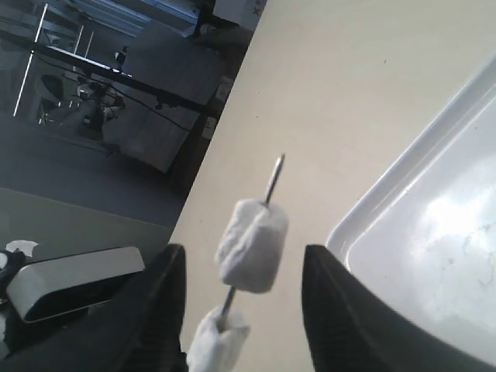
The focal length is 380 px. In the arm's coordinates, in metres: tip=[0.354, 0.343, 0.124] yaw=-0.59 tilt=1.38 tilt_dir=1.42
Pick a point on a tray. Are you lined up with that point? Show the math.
Tray: pixel (417, 239)
Going straight down, the gripper lands at: (245, 270)
Gap right in the picture ≈ -0.038 m, after correcting for the viewing angle (in raw pixels, the point is right of the landing spot)
Gap up in the picture ≈ 0.071 m
Picture right, in the arm's axes = (cos(yaw), sin(yaw)) = (cos(-0.59), sin(-0.59)) = (0.831, -0.556)
Picture up, in the arm's axes = (-sin(yaw), cos(yaw)) = (0.556, 0.831)
Move = gap right * picture right + gap up * picture up = -0.038 * (0.831, -0.556) + 0.071 * (0.556, 0.831) = (0.008, 0.080) m
Goal = tip + move = (0.354, 0.343) + (0.008, 0.080) = (0.362, 0.423) m
Length of the move = sqrt(0.008^2 + 0.080^2) = 0.080 m
Lined up (within 0.02 m)? 0.080 >= 0.02, so no
